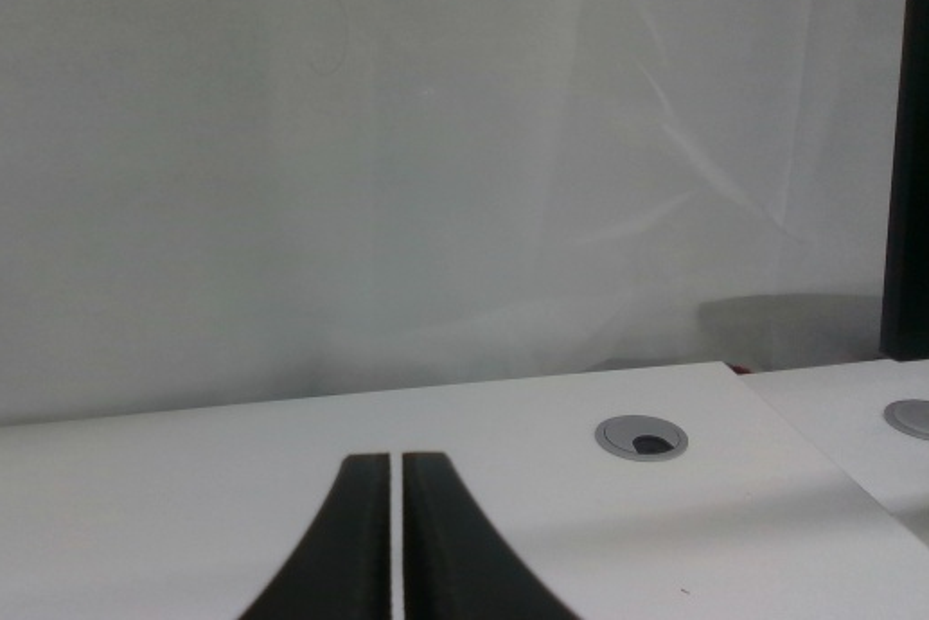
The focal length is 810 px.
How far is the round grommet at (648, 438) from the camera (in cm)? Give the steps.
Physical size ≈ 5.9 cm
Opposite edges: (595, 438), (687, 438)
Size in pixels = 687 - 595 = 92 px
Depth = focal length · physical size / size in pixels = 810 · 5.9 / 92 = 51.9 cm
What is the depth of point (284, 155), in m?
0.57
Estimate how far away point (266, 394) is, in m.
0.63
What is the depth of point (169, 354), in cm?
59.9
